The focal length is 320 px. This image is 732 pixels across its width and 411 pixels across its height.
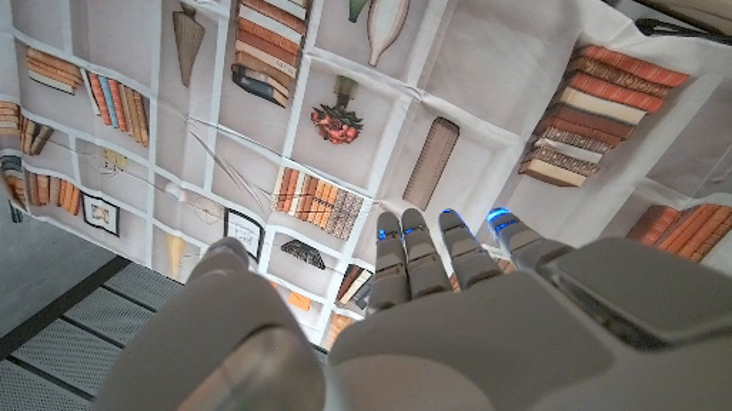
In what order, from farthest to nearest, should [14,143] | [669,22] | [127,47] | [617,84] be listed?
[14,143] > [127,47] > [617,84] > [669,22]

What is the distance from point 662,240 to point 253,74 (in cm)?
74.9

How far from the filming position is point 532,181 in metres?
0.574

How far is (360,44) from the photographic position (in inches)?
21.13

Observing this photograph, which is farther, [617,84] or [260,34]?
[260,34]

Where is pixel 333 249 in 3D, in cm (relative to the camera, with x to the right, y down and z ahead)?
(-7.5, 9.0, 70.5)

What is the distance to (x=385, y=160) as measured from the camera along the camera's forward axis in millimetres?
613

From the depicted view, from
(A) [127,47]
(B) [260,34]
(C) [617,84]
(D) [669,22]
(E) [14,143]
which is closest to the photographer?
(D) [669,22]

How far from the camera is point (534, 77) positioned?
0.487m

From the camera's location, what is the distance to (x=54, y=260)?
1.242 metres

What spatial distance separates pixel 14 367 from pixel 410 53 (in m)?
1.637

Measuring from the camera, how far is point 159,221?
769 millimetres

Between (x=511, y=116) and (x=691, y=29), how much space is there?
0.217 m

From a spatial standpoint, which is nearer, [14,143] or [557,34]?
[557,34]

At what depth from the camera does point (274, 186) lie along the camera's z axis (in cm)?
66.2

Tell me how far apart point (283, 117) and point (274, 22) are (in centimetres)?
14.7

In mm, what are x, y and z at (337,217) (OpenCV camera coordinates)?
(-63, 24, 674)

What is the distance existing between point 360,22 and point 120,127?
0.584m

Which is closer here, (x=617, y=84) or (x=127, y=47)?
(x=617, y=84)

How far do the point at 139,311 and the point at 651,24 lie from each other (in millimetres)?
1852

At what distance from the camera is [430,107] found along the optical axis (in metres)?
0.563

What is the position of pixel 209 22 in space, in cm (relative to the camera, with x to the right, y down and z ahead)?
(-28.2, -30.1, 56.0)

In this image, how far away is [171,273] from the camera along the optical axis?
829mm
